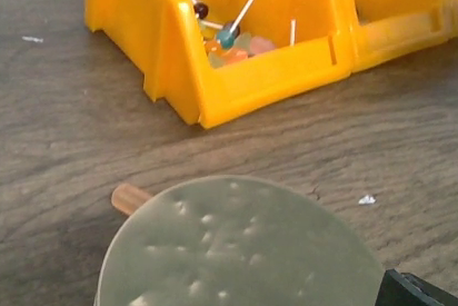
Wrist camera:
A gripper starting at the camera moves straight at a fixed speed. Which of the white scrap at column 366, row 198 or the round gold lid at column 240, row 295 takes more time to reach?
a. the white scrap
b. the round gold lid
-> a
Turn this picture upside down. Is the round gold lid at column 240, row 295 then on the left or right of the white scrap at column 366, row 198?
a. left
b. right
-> b
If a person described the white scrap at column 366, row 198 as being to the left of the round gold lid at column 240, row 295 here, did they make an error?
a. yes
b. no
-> a
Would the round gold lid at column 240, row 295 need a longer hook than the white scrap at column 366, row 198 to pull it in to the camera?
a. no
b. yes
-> a
